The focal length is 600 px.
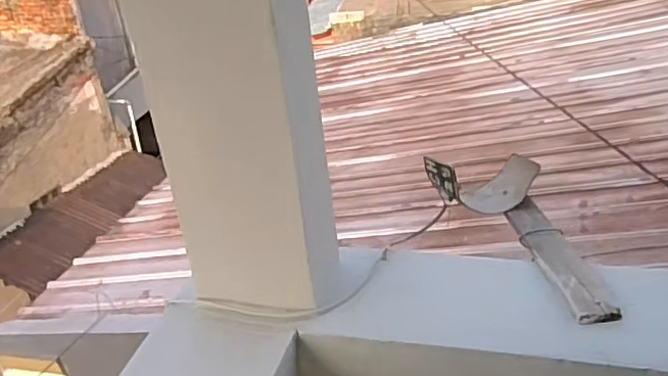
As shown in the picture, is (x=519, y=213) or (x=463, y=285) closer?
(x=463, y=285)

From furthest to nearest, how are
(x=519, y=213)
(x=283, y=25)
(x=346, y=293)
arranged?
(x=519, y=213) > (x=346, y=293) > (x=283, y=25)

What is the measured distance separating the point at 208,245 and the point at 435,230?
2.112 metres

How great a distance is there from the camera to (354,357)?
0.852 metres

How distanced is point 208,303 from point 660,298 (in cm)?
65.1

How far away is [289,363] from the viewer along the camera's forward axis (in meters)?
0.826

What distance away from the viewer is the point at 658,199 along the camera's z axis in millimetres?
2614

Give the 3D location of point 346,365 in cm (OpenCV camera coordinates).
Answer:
(1.8, 25.2, 85.5)

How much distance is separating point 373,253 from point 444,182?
0.637 ft

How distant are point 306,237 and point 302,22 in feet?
0.970

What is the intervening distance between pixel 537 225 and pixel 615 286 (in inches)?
6.63

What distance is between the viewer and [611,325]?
817 mm

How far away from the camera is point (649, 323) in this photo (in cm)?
81.4

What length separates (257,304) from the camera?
0.902 m

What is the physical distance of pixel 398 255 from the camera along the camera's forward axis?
0.995 m

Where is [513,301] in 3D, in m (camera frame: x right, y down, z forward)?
(0.261, 0.166, 0.873)

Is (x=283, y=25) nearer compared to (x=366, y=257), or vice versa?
(x=283, y=25)

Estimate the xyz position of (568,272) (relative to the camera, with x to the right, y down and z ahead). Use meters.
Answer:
(0.346, 0.124, 0.885)

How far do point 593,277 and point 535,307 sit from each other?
109mm

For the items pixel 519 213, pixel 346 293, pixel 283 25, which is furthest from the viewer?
pixel 519 213

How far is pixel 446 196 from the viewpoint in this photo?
1053 mm

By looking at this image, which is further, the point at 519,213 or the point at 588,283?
the point at 519,213

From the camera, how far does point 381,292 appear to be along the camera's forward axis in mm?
909
